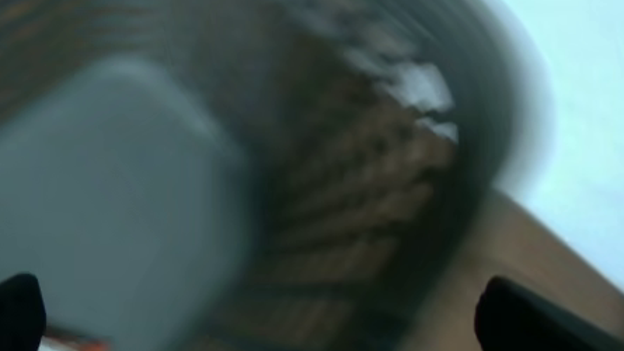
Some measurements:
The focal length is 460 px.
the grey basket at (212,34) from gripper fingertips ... 28.1 cm
